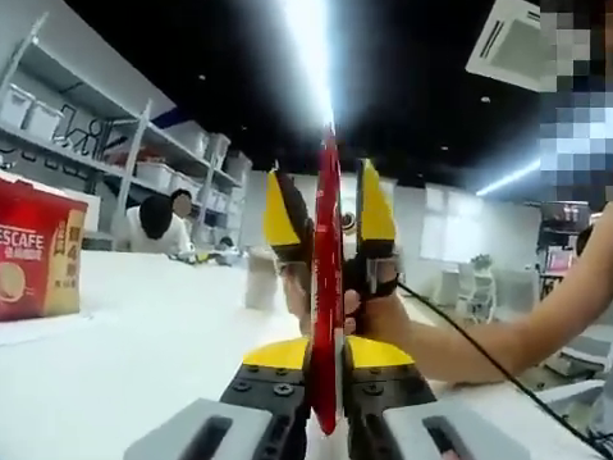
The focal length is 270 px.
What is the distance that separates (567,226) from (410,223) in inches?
116.71

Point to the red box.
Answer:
[10, 259]

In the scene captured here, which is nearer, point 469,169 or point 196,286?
point 196,286

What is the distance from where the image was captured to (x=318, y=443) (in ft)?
0.565

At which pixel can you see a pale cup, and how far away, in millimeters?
[260,282], 609 millimeters

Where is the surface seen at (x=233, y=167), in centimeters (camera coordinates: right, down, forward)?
(-129.0, -107.4, 452.6)

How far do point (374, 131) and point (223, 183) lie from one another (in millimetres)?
2466

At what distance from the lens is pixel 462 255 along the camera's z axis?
4.247 m

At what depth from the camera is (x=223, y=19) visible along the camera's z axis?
1.699m

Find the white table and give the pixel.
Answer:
[91, 379]

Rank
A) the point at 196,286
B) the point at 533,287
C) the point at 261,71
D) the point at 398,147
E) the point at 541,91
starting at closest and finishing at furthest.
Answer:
the point at 196,286 → the point at 533,287 → the point at 541,91 → the point at 261,71 → the point at 398,147

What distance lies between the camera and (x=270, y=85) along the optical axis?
105.98 inches

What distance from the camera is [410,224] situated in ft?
15.103

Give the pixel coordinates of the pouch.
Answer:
(326, 276)

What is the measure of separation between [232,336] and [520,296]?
1.818 metres

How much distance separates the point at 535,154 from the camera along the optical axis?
2.691m

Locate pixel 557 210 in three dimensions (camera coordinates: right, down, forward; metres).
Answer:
(2.474, -0.153, 1.815)

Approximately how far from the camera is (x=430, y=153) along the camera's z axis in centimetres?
371.8

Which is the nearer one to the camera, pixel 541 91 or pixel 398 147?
pixel 541 91

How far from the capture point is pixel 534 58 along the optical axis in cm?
118.4

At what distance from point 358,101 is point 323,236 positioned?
309.9 cm
